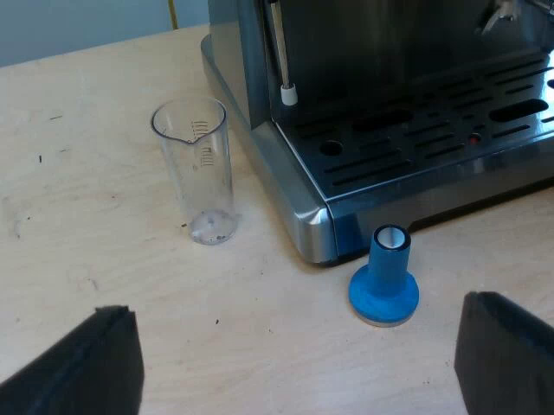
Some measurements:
From where the picture was taken, the surface at (x=446, y=175) is about 400 mm away.
The distance from the camera to the blue tamper @ (x=384, y=281) is 352 mm.
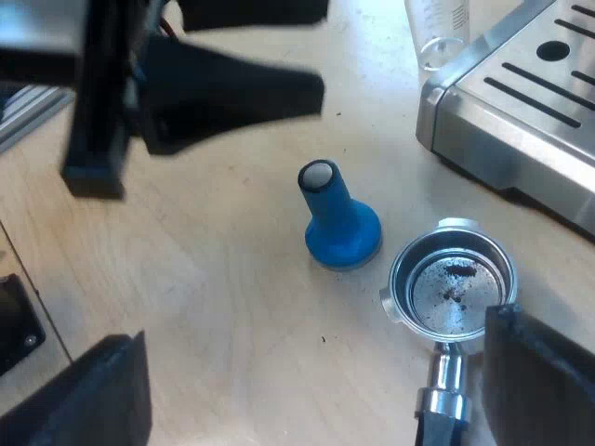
From where the picture was taken, the pale wooden table @ (x=214, y=279) is about 398 mm away.
The distance from the camera to the surface at (x=385, y=102) is 443 mm.
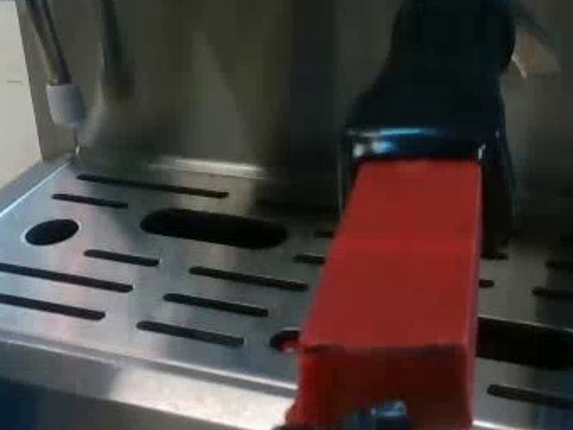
From where the picture was taken, the surface at (x=267, y=102) is about 373 mm away.
The distance from the camera to the surface at (x=198, y=49) is 374 mm.
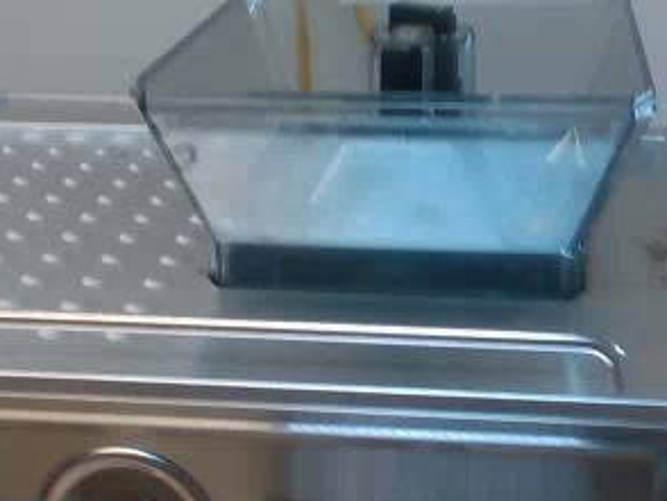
From where the picture was taken, the bean hopper @ (x=398, y=157) is about 377 mm away.
The distance from the camera to the surface at (x=209, y=239) is 417 mm.
